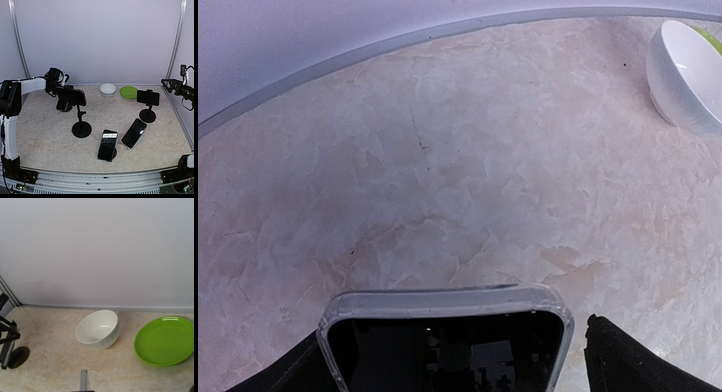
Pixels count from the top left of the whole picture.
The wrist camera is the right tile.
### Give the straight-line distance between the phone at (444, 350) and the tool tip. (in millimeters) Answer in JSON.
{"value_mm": 25}

